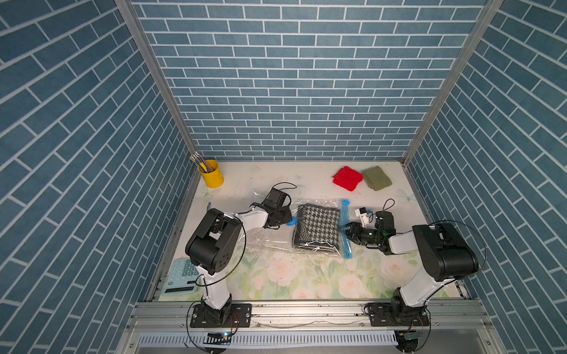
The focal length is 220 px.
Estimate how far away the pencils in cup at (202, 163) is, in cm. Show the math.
Actual size: about 11.6 cm
Edges: (193, 154), (211, 172)
Apparent size = sqrt((211 - 193)^2 + (172 - 154)^2) = 25 px
Depth = focal length * actual size / apparent size = 220 * 11.6 / 25 = 102.1 cm
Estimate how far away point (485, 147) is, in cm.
75.7
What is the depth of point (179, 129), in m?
1.06
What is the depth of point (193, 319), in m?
0.74
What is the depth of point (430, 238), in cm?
51.8
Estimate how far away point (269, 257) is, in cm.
88.4
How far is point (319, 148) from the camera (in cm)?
119.9
